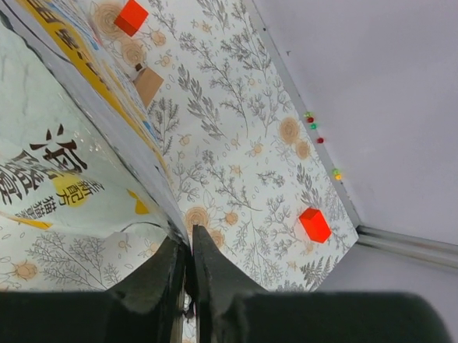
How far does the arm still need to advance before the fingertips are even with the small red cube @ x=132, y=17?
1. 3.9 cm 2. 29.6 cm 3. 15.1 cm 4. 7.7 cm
2
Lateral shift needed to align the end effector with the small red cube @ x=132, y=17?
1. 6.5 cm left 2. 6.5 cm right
1
